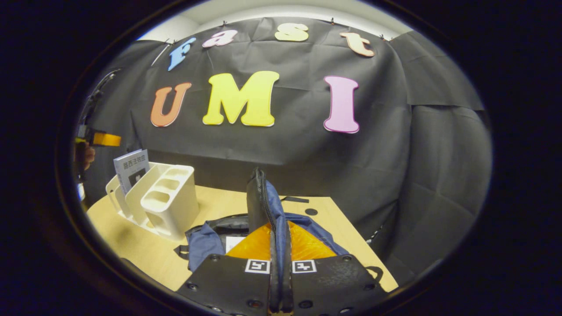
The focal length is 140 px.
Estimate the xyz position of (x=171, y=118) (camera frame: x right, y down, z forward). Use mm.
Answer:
(-592, -338, 586)

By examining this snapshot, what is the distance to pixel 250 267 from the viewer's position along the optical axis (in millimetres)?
62

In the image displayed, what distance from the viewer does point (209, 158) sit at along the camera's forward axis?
628 millimetres

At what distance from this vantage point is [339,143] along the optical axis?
574 millimetres

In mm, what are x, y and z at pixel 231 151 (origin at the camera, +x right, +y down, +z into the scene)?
(-208, -103, 618)

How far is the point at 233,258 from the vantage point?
69mm

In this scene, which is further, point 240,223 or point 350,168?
point 350,168

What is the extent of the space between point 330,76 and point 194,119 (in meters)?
0.695

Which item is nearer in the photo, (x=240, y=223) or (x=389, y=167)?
(x=240, y=223)

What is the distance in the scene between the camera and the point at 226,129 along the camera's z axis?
597 mm

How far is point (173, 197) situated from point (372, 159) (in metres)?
0.787

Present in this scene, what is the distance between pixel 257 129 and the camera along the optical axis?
590 millimetres

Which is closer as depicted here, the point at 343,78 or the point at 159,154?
the point at 343,78

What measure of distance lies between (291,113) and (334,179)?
0.391m

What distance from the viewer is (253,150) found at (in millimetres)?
612

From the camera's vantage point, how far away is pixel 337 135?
0.561m

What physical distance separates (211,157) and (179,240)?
450mm

